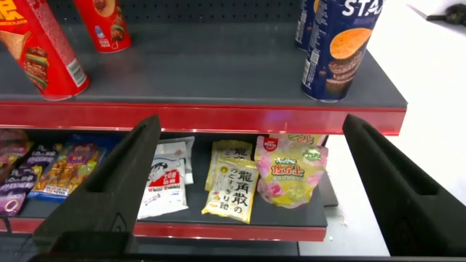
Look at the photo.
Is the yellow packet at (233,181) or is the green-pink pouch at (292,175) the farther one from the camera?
The yellow packet

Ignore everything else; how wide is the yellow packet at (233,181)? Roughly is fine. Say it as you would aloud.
One hundred twenty-three millimetres

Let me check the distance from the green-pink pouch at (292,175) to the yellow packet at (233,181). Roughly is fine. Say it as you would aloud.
One hundred eighty-five millimetres

